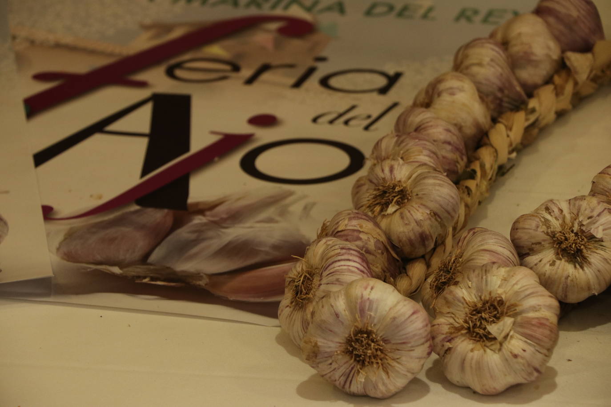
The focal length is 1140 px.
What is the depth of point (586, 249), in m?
0.516
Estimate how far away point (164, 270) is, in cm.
59.4
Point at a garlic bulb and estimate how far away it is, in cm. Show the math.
Pixel: (496, 329)
Endpoints: (452, 382), (536, 275)
Span in pixels = sqrt((536 - 452)**2 + (382 - 275)**2) = 136 px
Actual span ~ 5.8 cm
Distance = focal length * actual span / span in pixels = 1140 * 5.8 / 136 = 48.6 cm
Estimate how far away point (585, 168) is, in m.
0.656
